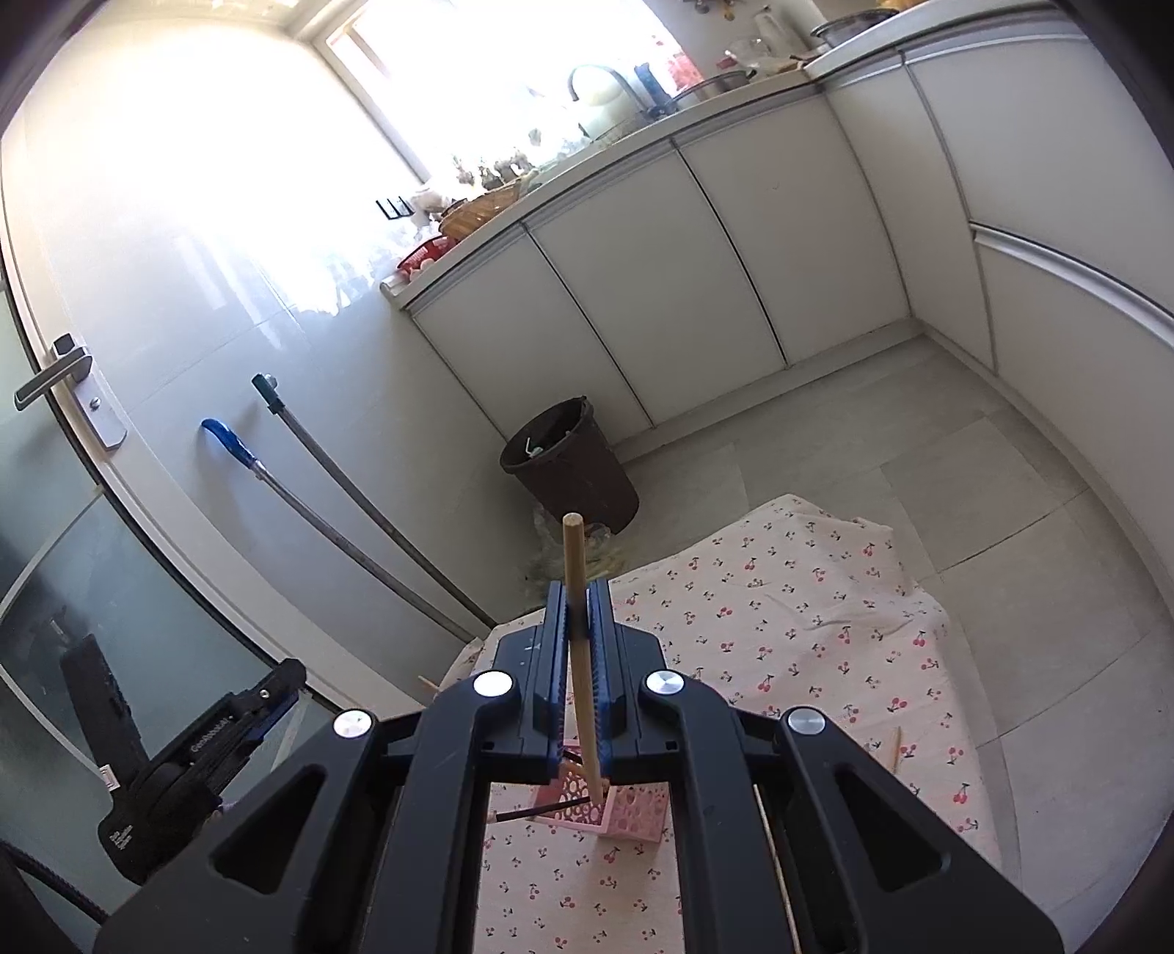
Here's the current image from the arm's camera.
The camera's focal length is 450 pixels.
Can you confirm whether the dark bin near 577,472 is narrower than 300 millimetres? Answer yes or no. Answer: yes
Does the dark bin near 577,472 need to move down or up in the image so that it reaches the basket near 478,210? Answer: up
